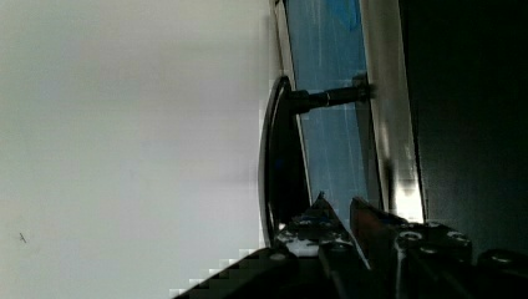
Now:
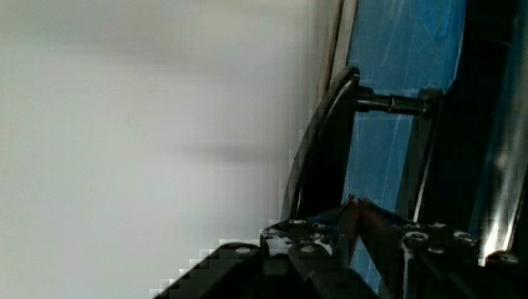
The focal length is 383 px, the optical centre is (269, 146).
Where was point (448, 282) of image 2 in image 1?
on the gripper
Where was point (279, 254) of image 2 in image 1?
on the gripper
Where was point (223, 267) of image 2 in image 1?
on the gripper
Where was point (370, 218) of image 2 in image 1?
on the gripper
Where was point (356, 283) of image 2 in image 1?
on the gripper
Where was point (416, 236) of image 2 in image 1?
on the gripper
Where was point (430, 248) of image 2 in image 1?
on the gripper
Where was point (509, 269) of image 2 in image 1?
on the gripper
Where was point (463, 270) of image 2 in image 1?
on the gripper
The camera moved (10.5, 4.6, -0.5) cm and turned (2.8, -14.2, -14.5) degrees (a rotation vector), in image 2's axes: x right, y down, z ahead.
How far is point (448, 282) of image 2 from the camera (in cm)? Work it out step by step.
In image 1: it moves with the camera, so can't triangulate
Depth: about 9.6 cm
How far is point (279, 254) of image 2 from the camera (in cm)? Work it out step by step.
In image 1: it moves with the camera, so can't triangulate
Depth: about 11.3 cm
